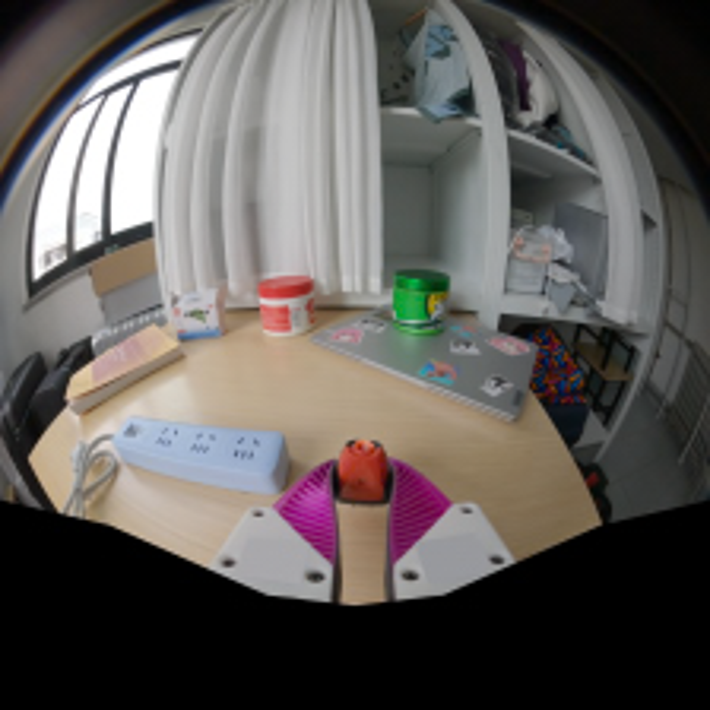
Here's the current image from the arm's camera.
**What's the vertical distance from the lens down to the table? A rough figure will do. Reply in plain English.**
The camera is at 19 centimetres.

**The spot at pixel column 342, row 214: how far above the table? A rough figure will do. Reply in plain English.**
Its height is 20 centimetres.

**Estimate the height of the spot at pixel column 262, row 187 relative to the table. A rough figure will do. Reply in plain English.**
Its height is 28 centimetres.

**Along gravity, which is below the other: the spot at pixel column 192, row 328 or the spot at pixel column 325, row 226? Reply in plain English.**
It's the spot at pixel column 192, row 328.

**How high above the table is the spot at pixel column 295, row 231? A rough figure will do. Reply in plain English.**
It's 17 centimetres up.

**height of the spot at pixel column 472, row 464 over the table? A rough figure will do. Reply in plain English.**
It's 0 centimetres up.

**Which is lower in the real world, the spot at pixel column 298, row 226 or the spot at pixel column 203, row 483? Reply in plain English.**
The spot at pixel column 203, row 483 is lower.

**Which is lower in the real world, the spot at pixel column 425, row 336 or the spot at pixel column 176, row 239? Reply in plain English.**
It's the spot at pixel column 425, row 336.

